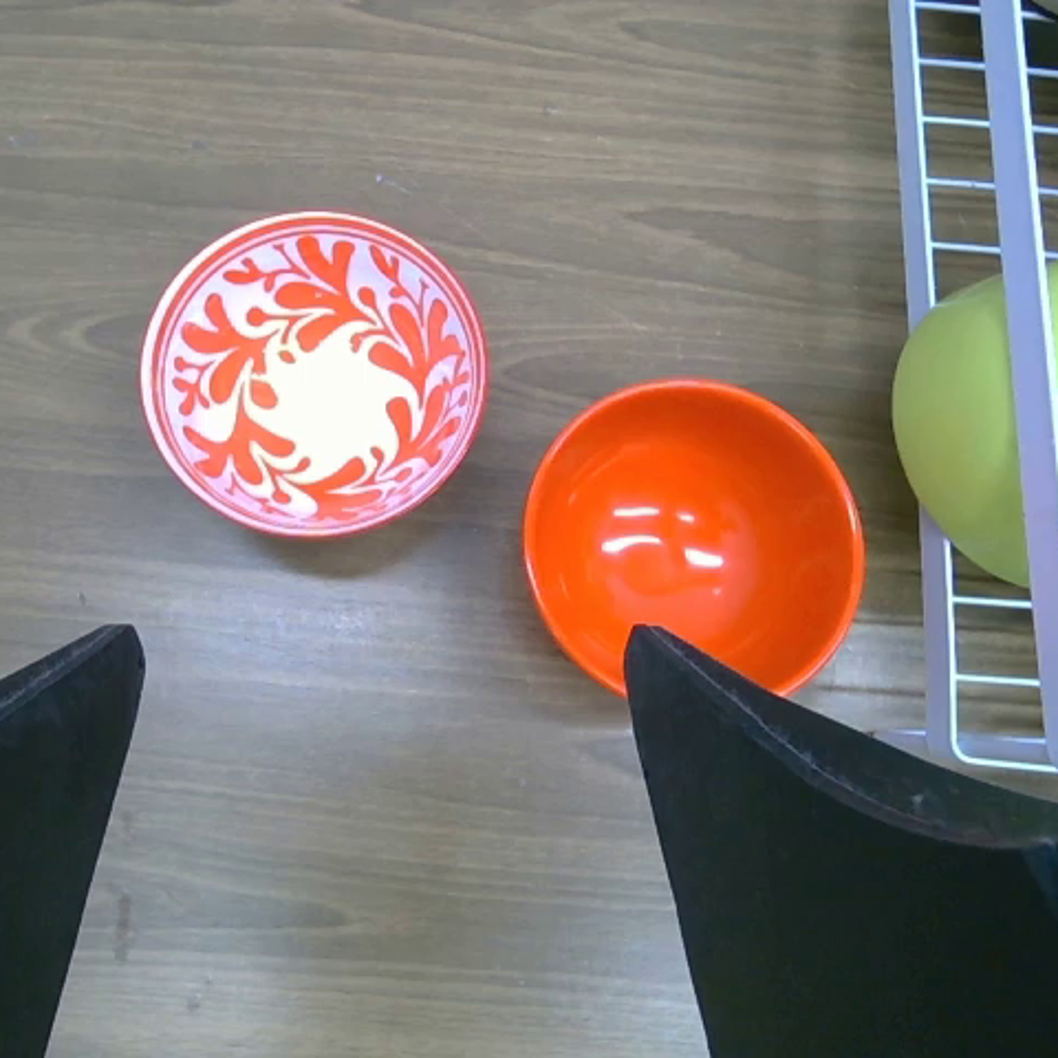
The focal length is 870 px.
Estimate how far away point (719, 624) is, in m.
0.30
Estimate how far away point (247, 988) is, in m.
0.30
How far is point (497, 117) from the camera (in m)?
0.37
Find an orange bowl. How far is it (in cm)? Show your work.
Pixel: (688, 512)
Endpoints: (523, 536), (860, 536)
Apparent span = 860 - 523 = 337 px
True span ≈ 11.0 cm
Distance from the camera = focal length * true span / apparent span = 870 * 11.0 / 337 = 28.4 cm
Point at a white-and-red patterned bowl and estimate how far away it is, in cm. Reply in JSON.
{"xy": [316, 364], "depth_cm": 32.9}
